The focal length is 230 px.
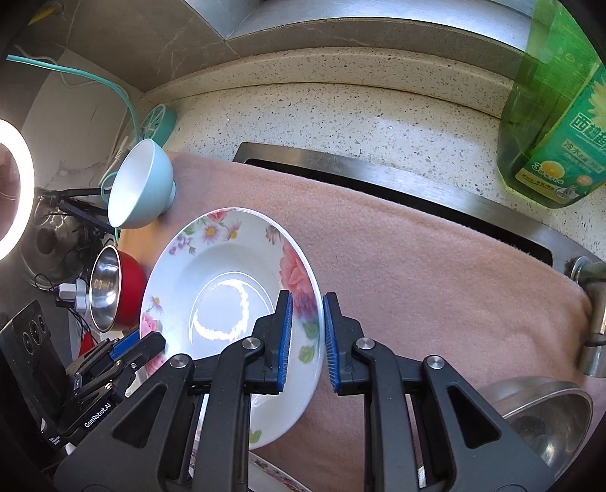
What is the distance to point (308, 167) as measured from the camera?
217mm

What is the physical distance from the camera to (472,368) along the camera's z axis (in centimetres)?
10.8

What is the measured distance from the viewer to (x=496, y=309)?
110 millimetres

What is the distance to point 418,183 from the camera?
174 mm

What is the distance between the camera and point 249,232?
0.159 m

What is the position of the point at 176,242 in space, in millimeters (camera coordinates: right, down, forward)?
(-112, 3, 184)

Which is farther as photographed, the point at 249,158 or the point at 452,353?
the point at 249,158

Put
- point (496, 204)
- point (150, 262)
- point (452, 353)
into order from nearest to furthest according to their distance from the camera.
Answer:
point (452, 353)
point (496, 204)
point (150, 262)

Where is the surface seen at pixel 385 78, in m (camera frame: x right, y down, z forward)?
(0.082, -0.162, 0.184)

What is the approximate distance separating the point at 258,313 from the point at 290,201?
0.292 feet

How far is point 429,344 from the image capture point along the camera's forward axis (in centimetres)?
12.5

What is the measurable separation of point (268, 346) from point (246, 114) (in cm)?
28.5

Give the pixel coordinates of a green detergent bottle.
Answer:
(557,113)

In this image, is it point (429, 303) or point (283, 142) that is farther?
point (283, 142)

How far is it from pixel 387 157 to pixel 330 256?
10.5cm

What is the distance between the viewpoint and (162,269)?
0.606ft

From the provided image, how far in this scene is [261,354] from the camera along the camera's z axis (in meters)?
0.077

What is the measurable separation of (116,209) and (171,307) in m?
0.155
